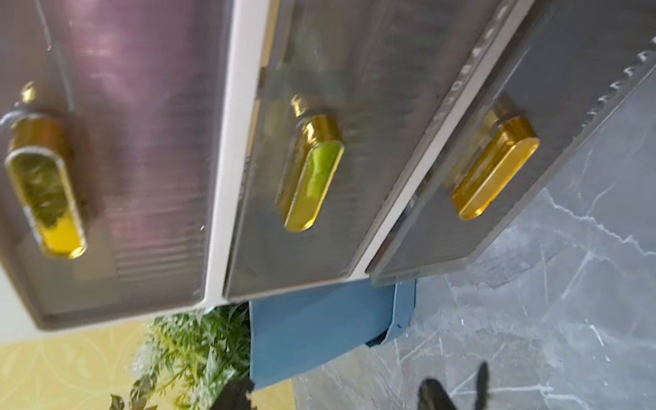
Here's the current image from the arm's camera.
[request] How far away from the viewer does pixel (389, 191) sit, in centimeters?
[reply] It's roughly 17.0 cm from the lens.
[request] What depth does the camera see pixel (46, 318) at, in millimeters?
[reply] Somewhere near 176 mm.
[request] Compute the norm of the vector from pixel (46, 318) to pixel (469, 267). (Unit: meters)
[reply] Roughly 0.223 m.
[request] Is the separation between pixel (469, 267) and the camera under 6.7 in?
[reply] no
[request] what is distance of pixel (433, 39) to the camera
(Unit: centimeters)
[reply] It's roughly 11.6 cm from the lens.
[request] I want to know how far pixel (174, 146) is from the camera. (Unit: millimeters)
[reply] Approximately 126 mm.
